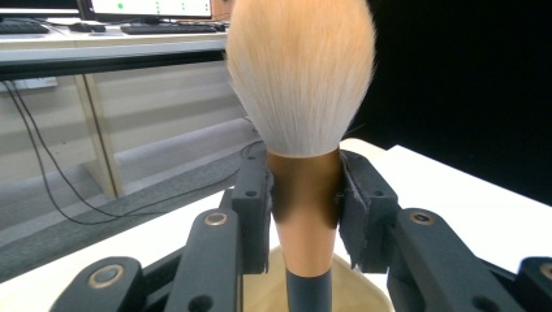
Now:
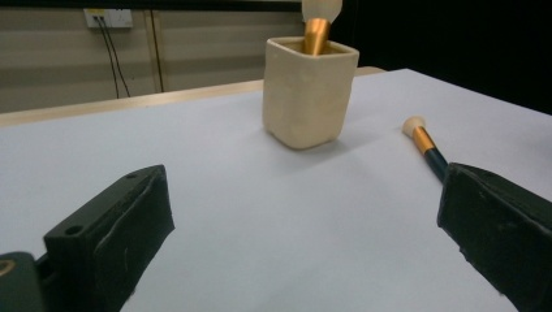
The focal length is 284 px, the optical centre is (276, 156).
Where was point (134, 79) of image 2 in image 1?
[66, 144]
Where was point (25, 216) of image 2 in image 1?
out of view
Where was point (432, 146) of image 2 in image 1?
out of view
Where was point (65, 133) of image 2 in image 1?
out of view
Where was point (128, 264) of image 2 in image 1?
on the gripper
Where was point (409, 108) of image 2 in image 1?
hidden
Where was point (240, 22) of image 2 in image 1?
[191, 66]
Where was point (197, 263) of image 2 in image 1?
out of view
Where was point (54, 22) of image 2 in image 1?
out of view
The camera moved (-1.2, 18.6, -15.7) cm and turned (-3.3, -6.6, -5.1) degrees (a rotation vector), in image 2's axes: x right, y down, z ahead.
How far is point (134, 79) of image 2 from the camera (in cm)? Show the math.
In image 1: (66, 144)
Lens distortion: small
Corrected for the turn = (66, 144) rotated by (3.3, 6.6, 5.1) degrees = (114, 113)
Disparity in y = 113 - 79 = 34 px
Pixels from centre = 113 - 156 = -43 px
Depth = (focal length × move down - pixels from centre × move ahead) / disparity = (284 × 18.6 - (-43) × (-15.7)) / 34 = (5282.4 - 675.1) / 34 = 4607.3 / 34 = 135.5 cm
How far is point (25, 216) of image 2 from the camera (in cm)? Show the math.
In image 1: out of view, so can't triangulate
Depth by eye ≈ 21.5 cm
